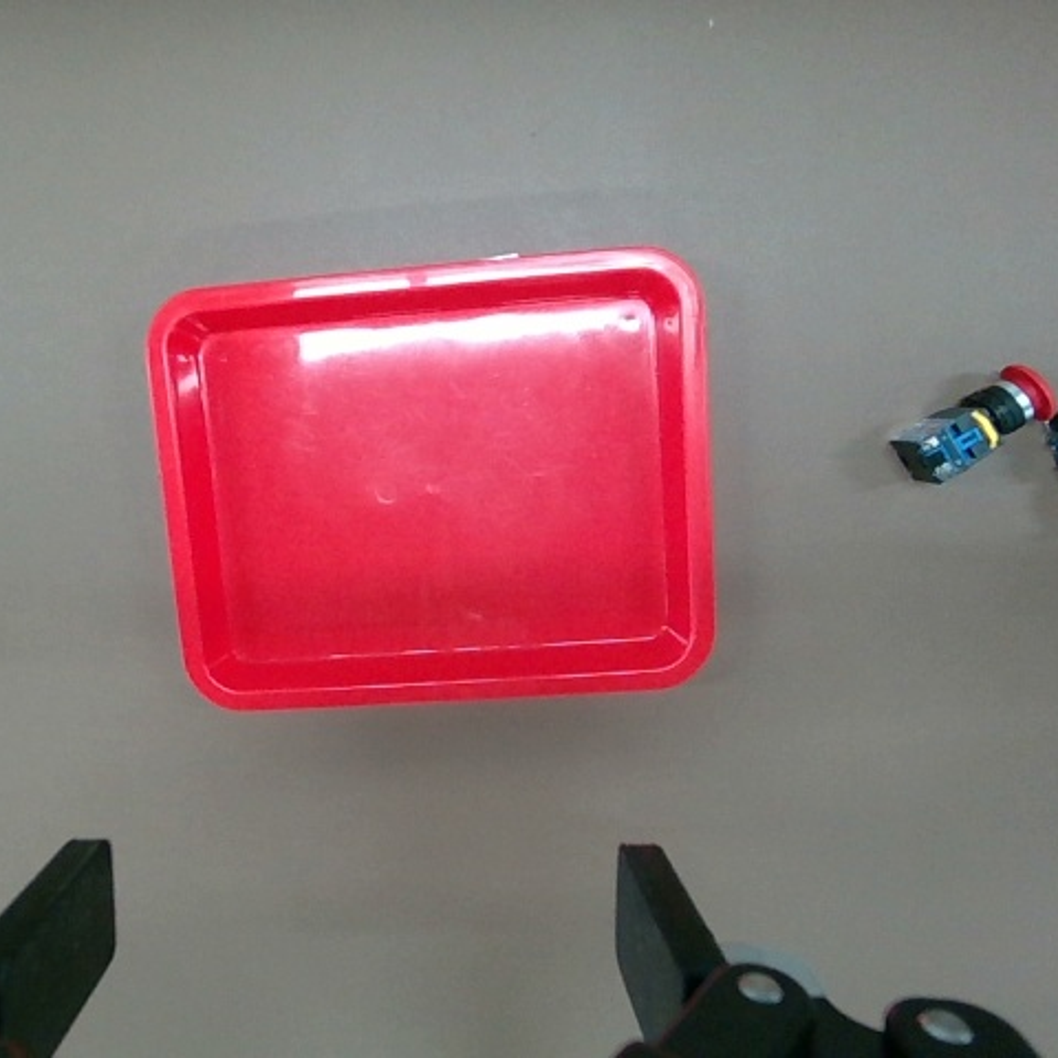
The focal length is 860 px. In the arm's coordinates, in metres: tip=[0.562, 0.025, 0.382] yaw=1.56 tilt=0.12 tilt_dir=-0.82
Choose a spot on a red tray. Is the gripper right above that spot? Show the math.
Red tray: at (437, 472)
Spot straight below the gripper: (459, 531)
Error right in the picture ≈ -0.013 m
Error up in the picture ≈ 0.038 m
Picture right, in the arm's axes = (cos(yaw), sin(yaw)) = (cos(1.56), sin(1.56)) = (0.011, 1.000)
Picture up, in the arm's axes = (-sin(yaw), cos(yaw)) = (-1.000, 0.011)
Move = error right · picture right + error up · picture up = -0.013 · (0.011, 1.000) + 0.038 · (-1.000, 0.011) = (-0.038, -0.013) m
Goal = tip + move = (0.562, 0.025) + (-0.038, -0.013) = (0.524, 0.012) m
Distance to move = √((-0.038)² + (-0.013)²) = 0.040 m
Lined up (within 0.02 m)? 0.040 ≥ 0.02, so no
